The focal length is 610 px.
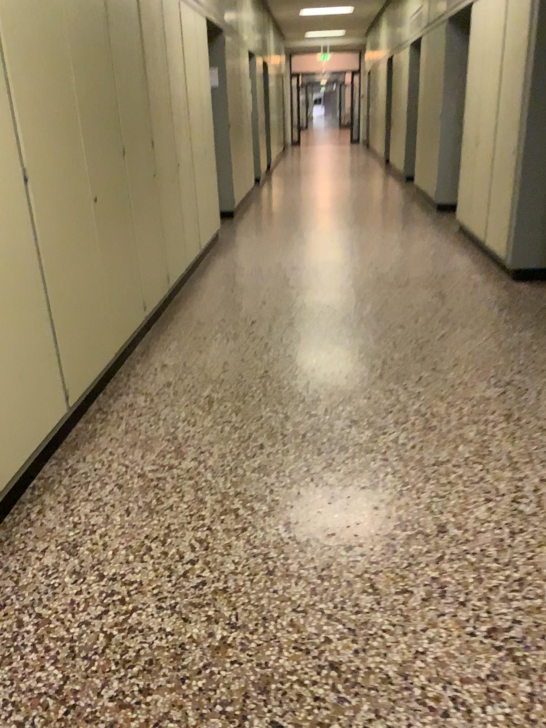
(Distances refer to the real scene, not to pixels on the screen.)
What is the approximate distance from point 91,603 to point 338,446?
1.22 m

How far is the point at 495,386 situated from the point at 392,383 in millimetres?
515

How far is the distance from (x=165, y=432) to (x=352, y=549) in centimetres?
114

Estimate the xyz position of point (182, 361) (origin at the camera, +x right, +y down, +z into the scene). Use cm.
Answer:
(-53, 3, 361)

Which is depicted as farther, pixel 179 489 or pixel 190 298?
pixel 190 298

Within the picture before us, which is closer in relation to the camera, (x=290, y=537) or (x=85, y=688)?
(x=85, y=688)

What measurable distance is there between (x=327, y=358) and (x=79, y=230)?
1.55 m

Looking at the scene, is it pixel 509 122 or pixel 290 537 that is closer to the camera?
pixel 290 537

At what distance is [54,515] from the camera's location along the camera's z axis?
2.24 meters

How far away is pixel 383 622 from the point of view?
1716mm

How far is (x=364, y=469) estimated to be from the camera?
2.46 meters

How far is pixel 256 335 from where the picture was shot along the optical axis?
396 centimetres

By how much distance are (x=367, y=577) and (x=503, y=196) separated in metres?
3.76

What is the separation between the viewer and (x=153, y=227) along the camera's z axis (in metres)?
4.11

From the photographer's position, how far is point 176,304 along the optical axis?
15.2ft

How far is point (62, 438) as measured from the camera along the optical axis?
2740 mm

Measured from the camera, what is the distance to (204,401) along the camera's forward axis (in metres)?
3.10

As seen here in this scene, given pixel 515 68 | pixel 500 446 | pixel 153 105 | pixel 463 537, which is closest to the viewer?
pixel 463 537

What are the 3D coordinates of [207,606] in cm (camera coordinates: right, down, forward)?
(-19, 74, 180)

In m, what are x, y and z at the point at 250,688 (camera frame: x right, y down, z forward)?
(-0.05, 0.85, 1.54)

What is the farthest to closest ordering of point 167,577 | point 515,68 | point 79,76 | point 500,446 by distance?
point 515,68 > point 79,76 > point 500,446 > point 167,577

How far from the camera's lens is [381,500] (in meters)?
2.26

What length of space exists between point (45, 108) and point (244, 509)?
5.88ft
